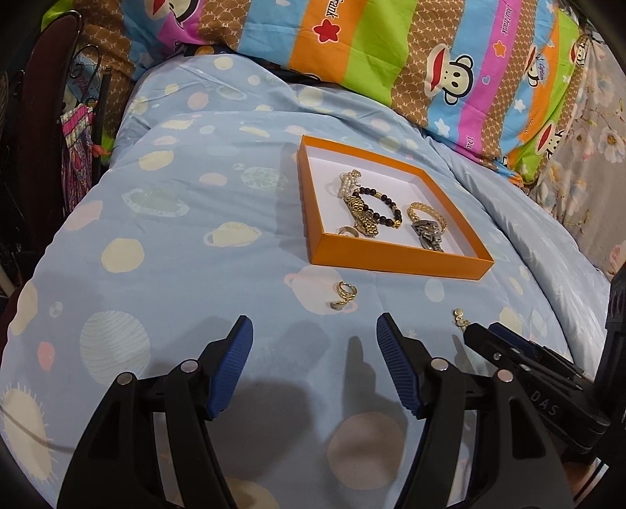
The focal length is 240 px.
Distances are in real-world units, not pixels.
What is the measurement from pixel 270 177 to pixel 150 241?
146 mm

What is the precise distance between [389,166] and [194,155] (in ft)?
0.913

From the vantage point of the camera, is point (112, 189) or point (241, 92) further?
point (241, 92)

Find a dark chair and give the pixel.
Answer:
(40, 129)

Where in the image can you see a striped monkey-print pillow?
[391, 43]

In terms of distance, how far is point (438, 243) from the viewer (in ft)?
0.796

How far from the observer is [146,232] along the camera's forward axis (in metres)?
0.154

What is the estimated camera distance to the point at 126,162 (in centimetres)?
20.9

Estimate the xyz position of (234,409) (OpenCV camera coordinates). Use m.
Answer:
(-0.039, 0.077, 0.098)

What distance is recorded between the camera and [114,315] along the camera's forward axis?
0.347ft

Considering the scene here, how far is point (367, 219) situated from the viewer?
235mm

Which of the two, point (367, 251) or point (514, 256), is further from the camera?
point (514, 256)

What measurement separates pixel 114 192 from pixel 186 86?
1.278ft

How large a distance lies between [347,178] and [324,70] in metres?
0.377

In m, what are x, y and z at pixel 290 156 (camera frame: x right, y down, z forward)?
(-0.030, -0.130, 0.301)

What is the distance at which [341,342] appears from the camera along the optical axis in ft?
0.469

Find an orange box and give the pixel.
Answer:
[391, 263]

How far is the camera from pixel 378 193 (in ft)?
0.947

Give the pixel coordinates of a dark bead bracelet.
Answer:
[379,205]

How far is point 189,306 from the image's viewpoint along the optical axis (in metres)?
0.130

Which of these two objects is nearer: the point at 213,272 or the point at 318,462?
the point at 318,462
